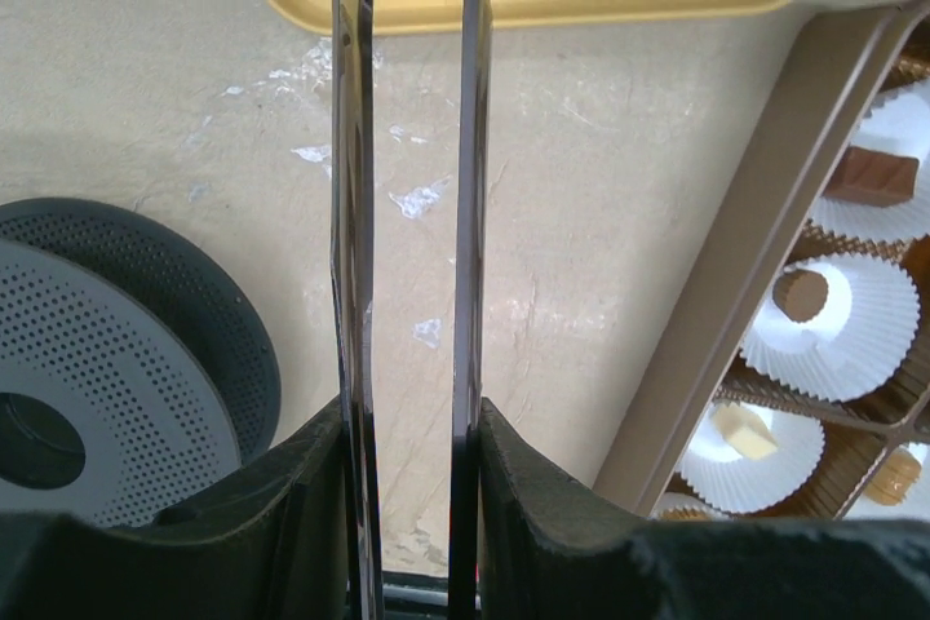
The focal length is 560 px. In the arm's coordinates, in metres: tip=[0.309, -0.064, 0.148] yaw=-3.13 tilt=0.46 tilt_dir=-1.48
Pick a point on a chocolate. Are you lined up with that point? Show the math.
Chocolate: pixel (872, 180)
Going straight down, the gripper lands at: (438, 257)
Gap right in the image ≈ 0.187 m
Gap up in the image ≈ 0.045 m
Image right, in the arm's axes = (cos(yaw), sin(yaw)) = (cos(-3.13), sin(-3.13)) = (-1.000, -0.012)
Image up, in the arm's axes = (-sin(yaw), cos(yaw)) = (0.012, -1.000)
Move = gap right · image right + gap up · image up = 0.187 · (-1.000, -0.012) + 0.045 · (0.012, -1.000) = (-0.186, -0.047) m
New position = tip + move = (0.309, -0.064) + (-0.186, -0.047) = (0.123, -0.111) m
Length of the move = √((-0.186)² + (-0.047)²) = 0.192 m
Lined up (within 0.02 m)? 0.192 ≥ 0.02, so no
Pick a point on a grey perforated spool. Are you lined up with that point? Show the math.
Grey perforated spool: pixel (119, 244)
Going straight down, the gripper lands at: (438, 257)
Gap right in the image ≈ -0.161 m
Gap up in the image ≈ 0.006 m
Image right, in the arm's axes = (cos(yaw), sin(yaw)) = (cos(-3.13), sin(-3.13)) = (-1.000, -0.012)
Image up, in the arm's axes = (-sin(yaw), cos(yaw)) = (0.012, -1.000)
Move = gap right · image right + gap up · image up = -0.161 · (-1.000, -0.012) + 0.006 · (0.012, -1.000) = (0.161, -0.004) m
New position = tip + move = (0.309, -0.064) + (0.161, -0.004) = (0.470, -0.068) m
Length of the move = √(0.161² + (-0.004)²) = 0.161 m
Lined up (within 0.02 m)? 0.161 ≥ 0.02, so no
